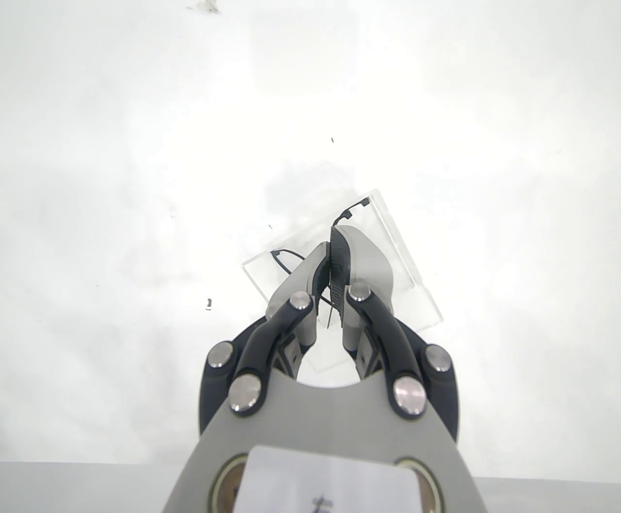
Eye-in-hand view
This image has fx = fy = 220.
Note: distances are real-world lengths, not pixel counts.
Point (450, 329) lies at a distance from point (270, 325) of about 0.176 meters.
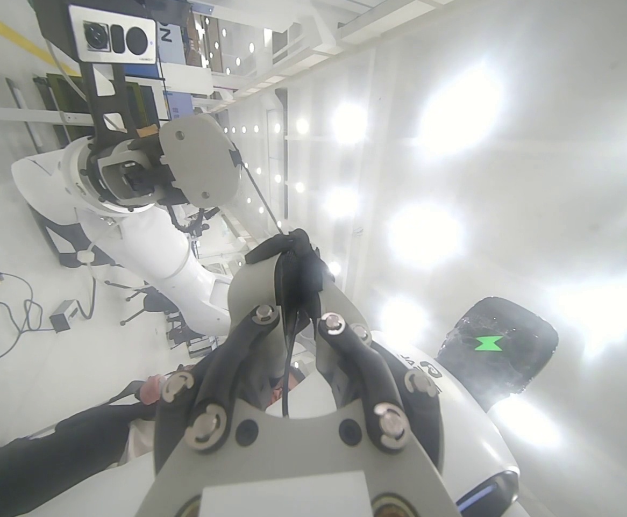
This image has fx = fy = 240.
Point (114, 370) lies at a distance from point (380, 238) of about 4.550 meters.
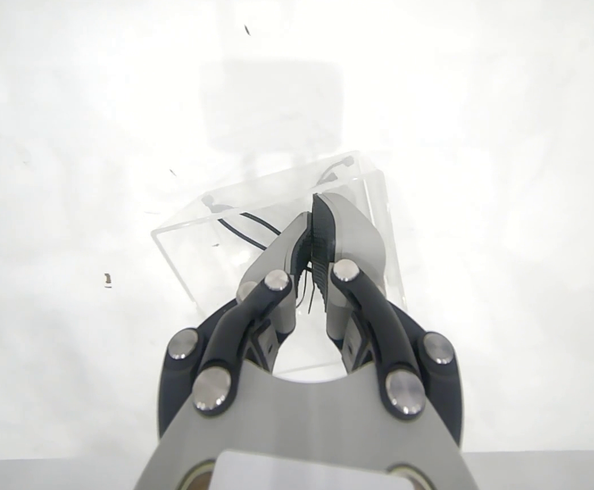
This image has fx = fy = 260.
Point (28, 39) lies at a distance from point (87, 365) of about 0.226 meters.
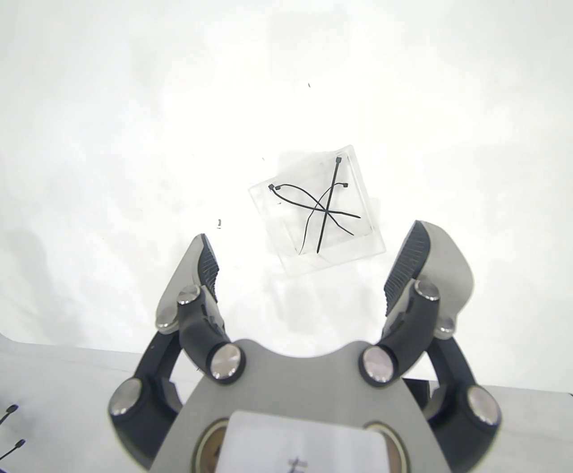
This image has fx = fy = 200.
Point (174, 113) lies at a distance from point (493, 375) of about 0.468 meters.
